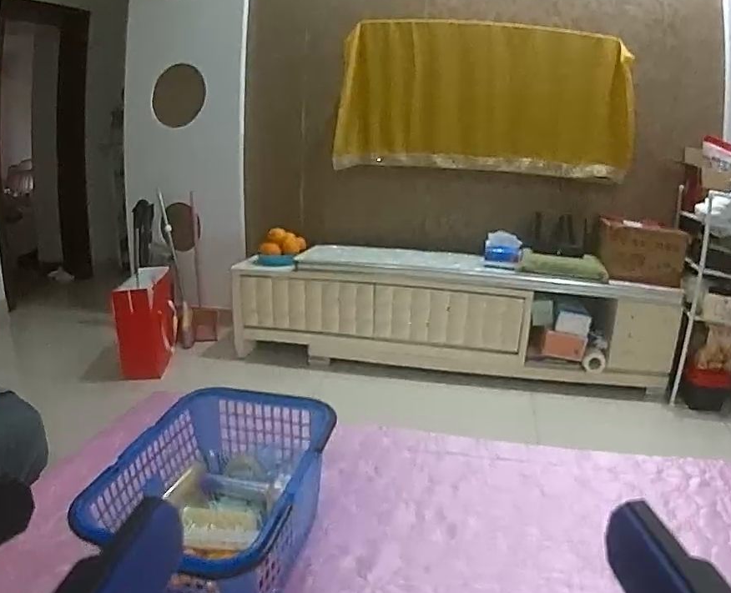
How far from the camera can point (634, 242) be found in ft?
5.432

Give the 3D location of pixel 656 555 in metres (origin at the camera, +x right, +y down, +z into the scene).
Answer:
(0.058, 0.051, 0.080)

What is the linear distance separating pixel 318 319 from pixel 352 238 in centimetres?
44.7

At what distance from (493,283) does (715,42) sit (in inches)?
57.71

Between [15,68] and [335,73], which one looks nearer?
[335,73]

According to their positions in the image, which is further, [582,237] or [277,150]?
[277,150]

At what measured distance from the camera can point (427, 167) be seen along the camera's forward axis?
2.043m

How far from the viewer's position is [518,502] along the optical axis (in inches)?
21.55

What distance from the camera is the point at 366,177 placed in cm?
211.8

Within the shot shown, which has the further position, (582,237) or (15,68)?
(15,68)

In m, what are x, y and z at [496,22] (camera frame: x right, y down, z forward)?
(0.504, -1.126, 1.811)

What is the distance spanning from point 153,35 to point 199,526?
244.2 cm

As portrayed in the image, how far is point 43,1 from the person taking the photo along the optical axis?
8.413ft

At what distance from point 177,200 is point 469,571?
223.5 cm

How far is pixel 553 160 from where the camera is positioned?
184.5cm

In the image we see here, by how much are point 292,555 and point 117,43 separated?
3.866 m

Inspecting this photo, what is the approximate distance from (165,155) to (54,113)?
200.6 centimetres

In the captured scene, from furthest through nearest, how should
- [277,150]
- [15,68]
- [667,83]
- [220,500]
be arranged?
[15,68] > [277,150] > [667,83] > [220,500]

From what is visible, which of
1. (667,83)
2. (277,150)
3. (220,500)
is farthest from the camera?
(277,150)

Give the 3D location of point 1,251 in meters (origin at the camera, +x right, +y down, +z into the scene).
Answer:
(-2.312, -0.357, 2.643)

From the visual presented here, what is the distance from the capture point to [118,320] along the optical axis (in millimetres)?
1750

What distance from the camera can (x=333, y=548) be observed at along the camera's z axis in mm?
482

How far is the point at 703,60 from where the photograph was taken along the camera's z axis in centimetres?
161.8
